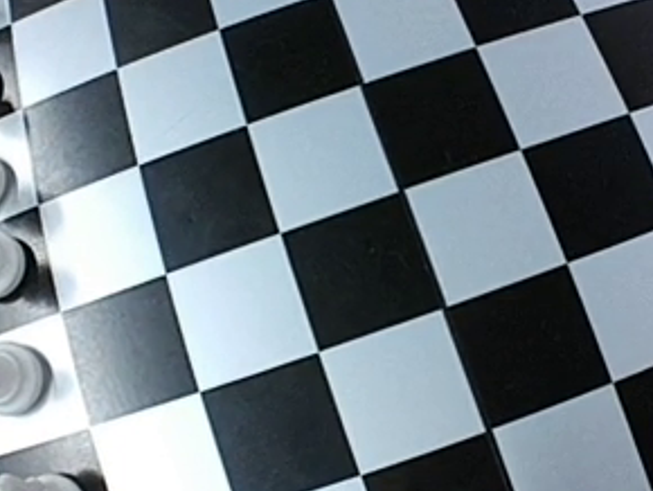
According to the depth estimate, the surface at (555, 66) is 196 mm from the camera.
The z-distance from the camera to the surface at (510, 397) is 178 mm.
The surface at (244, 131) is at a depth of 203 mm.
